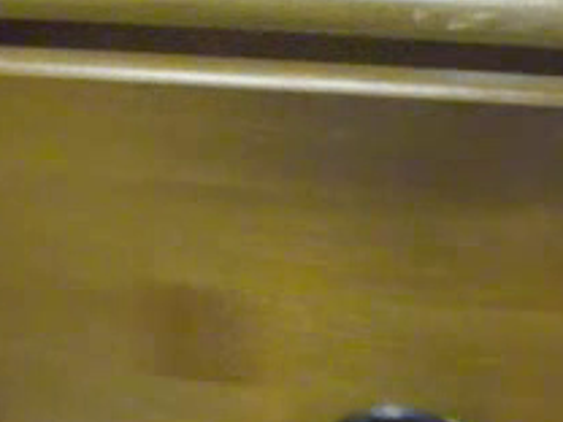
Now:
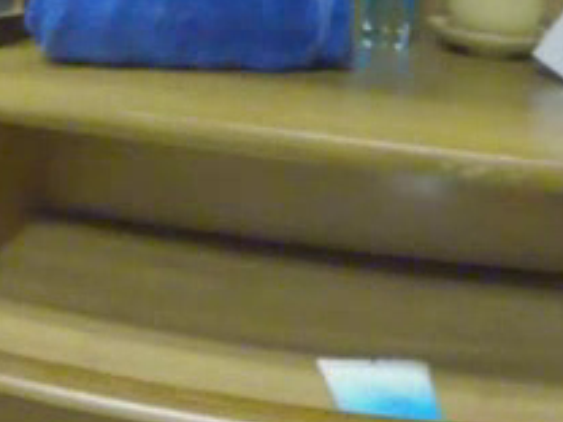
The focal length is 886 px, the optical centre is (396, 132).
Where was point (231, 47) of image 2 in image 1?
out of view
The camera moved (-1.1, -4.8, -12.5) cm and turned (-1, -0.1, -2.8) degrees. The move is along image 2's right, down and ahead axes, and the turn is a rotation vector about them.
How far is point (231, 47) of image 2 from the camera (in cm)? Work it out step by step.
Same point in image 1: out of view, so can't triangulate
Depth ≈ 44.3 cm
